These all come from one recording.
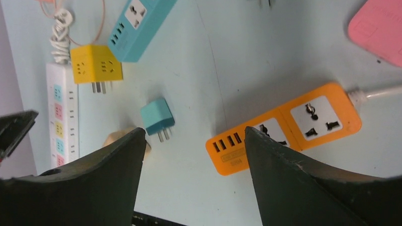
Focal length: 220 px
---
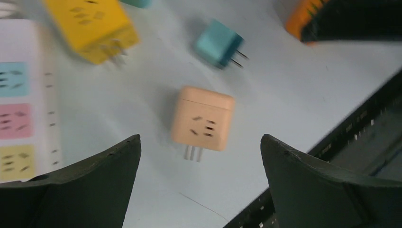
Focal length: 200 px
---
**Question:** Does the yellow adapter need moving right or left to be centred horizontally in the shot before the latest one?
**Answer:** Right.

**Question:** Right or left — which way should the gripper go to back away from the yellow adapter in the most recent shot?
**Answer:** Right.

